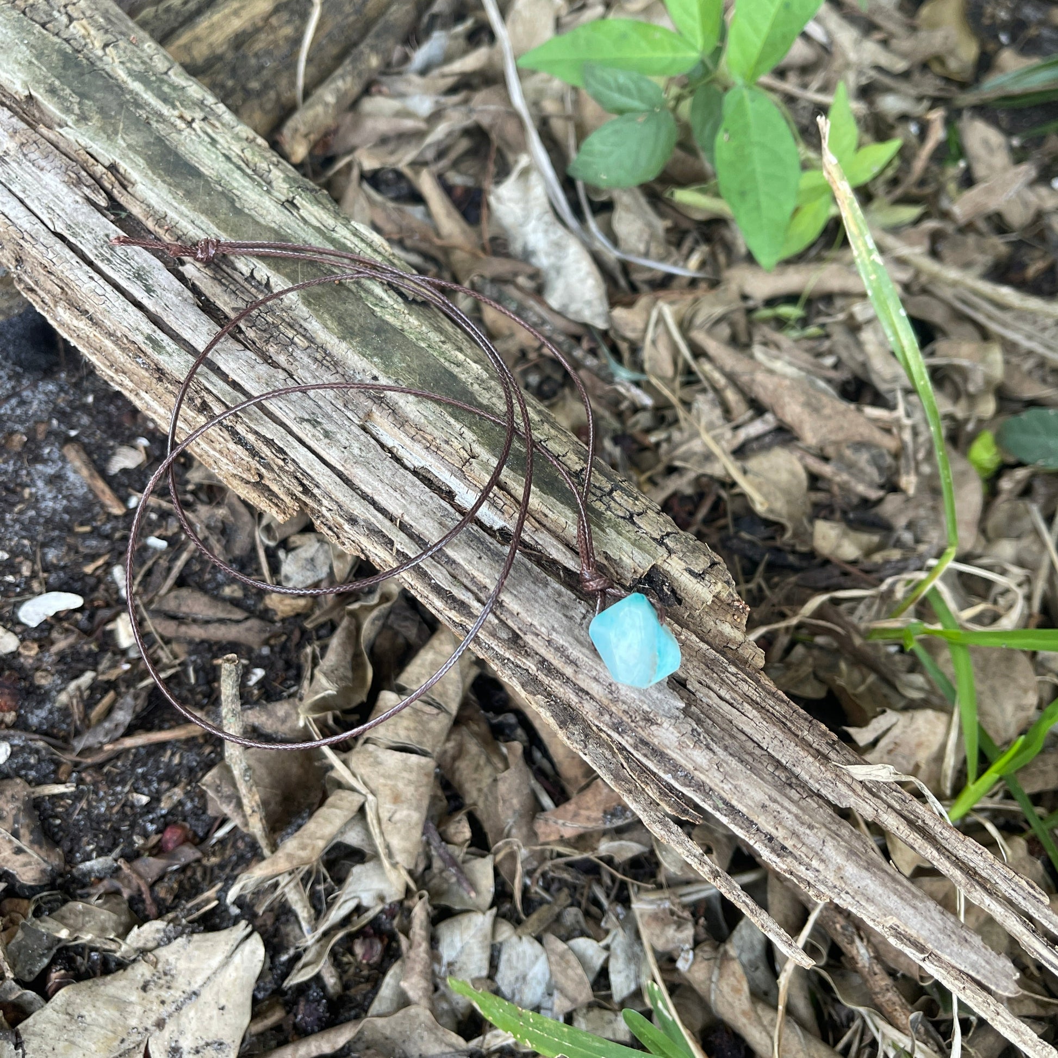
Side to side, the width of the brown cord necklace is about 5.5 inches.
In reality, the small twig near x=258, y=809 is 0.2 inches wide.
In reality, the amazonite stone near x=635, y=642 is 0.9 inches wide.
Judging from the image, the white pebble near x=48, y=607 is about 0.8 inches long.
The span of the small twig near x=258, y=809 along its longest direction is 4.1 inches.
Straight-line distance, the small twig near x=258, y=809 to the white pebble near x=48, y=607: 3.6 inches.
